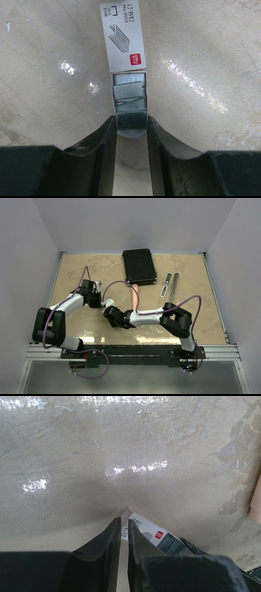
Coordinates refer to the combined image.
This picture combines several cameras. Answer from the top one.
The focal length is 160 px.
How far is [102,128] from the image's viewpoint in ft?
0.36

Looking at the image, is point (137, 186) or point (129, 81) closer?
point (129, 81)

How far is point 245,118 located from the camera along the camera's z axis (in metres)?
0.15

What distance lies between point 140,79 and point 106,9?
0.06 meters

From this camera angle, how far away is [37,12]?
0.14 metres

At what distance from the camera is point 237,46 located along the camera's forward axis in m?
0.14

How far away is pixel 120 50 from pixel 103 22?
0.092 ft

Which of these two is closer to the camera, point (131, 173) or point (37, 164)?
point (37, 164)

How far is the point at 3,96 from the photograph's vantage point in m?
0.16

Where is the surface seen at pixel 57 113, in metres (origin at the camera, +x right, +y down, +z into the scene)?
(-0.075, 0.012, 0.156)

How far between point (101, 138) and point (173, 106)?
0.08 m

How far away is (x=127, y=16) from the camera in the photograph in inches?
4.86

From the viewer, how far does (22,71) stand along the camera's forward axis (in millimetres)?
151

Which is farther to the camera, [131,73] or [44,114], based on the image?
[44,114]

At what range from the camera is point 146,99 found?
14.1 cm

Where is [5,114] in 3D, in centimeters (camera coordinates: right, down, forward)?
(-12.8, 1.4, 15.9)

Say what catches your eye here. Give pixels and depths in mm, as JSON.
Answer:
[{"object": "small white box", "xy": [122, 34], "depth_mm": 126}]

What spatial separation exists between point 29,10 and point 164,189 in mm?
176
